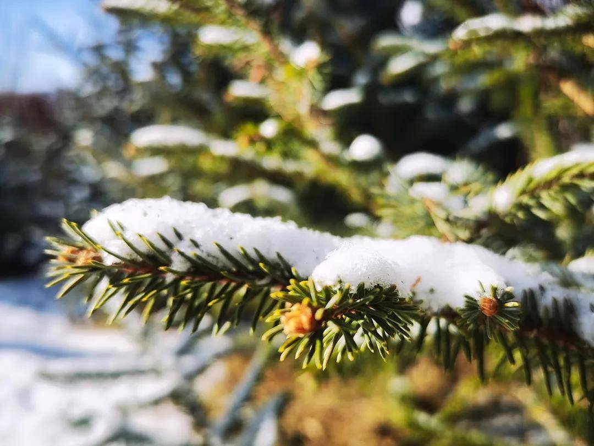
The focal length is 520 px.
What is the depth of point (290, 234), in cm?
17.1
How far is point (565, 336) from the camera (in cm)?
16.9
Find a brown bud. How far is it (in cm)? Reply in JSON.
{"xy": [79, 255], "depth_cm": 15.9}
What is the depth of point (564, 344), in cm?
17.0
